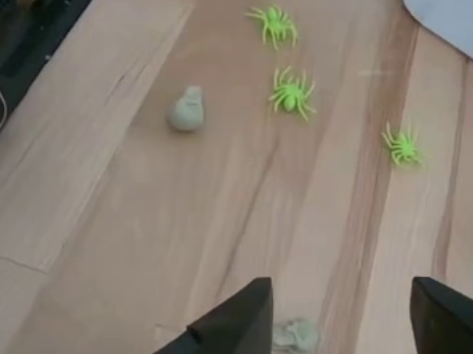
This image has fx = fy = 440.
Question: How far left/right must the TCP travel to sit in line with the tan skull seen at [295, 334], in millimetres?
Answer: Approximately 13 mm to the left.

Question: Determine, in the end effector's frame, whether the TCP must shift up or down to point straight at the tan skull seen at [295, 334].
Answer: You'd move down.

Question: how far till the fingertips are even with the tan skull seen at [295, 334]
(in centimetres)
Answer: 7.6 cm.

